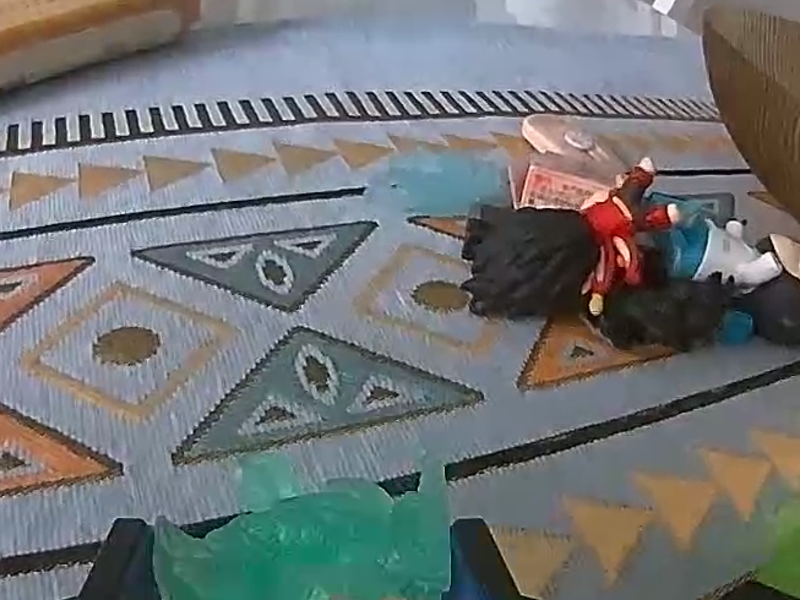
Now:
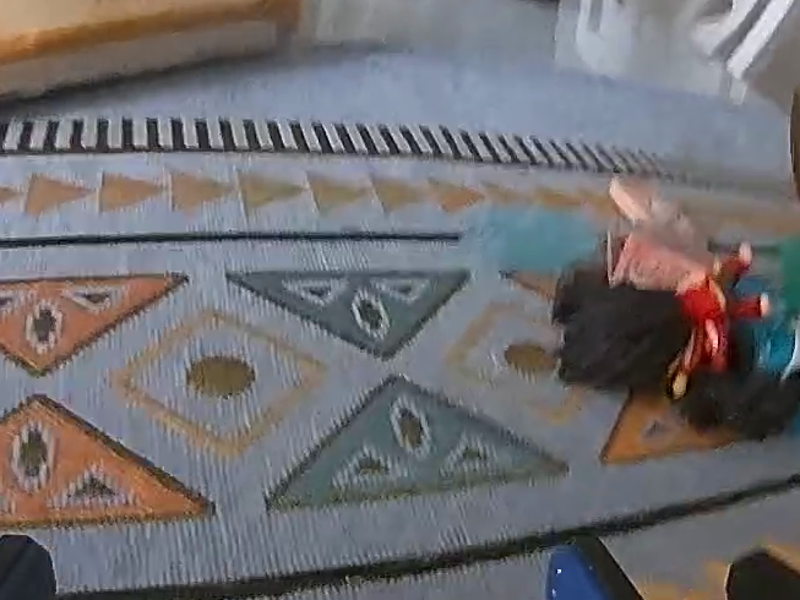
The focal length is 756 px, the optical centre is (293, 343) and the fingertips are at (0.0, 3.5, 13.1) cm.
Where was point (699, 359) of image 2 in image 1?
[612, 275]
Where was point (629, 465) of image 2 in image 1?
[549, 389]
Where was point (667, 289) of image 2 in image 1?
[570, 209]
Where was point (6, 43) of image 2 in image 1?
out of view
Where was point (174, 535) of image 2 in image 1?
[85, 497]
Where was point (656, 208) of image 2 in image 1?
[569, 141]
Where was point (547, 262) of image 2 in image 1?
[455, 203]
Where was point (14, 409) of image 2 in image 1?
out of view
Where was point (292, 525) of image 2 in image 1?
[200, 477]
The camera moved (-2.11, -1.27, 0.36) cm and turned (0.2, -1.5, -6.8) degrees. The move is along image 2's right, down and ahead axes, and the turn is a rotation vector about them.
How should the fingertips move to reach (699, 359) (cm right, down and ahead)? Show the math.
Match in image 1: (612, 275)
Lens distortion: too large to triangulate
Estimated depth ≈ 21.4 cm
Right of the camera ≈ 12.8 cm
Down from the camera ≈ 0.5 cm
Offset = (right, down, depth) - fingertips = (12.8, 0.5, 21.4) - (0.0, 3.5, 13.1) = (12.8, -3.0, 8.3) cm
Would closing now pinch that exact spot? no
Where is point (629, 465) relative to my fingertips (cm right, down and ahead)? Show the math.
Match in image 1: (549, 389)
Lens distortion: too large to triangulate
Estimated depth ≈ 20.3 cm
Right of the camera ≈ 9.8 cm
Down from the camera ≈ 3.6 cm
Offset = (right, down, depth) - fingertips = (9.8, 3.6, 20.3) - (0.0, 3.5, 13.1) = (9.8, 0.1, 7.2) cm
Would closing now pinch that exact spot? no
